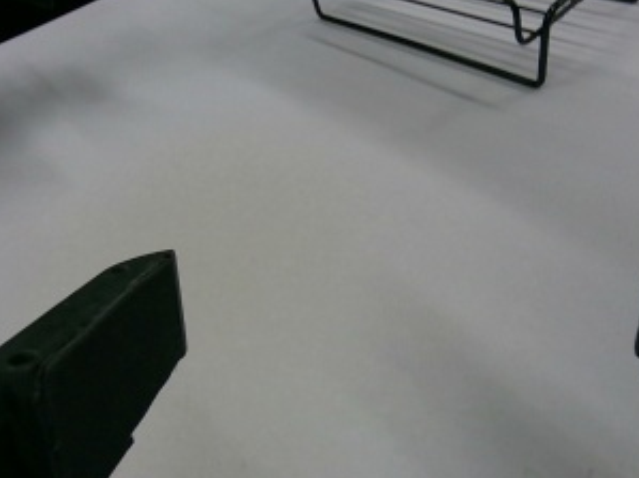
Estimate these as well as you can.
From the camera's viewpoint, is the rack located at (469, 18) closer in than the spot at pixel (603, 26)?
no

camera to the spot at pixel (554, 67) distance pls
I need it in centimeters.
25.1 cm

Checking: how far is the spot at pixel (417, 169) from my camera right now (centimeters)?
22.7 cm

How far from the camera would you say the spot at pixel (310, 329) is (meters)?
0.185 m

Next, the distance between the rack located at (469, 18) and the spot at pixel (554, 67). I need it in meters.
0.086 m

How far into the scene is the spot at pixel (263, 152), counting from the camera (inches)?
10.6 in

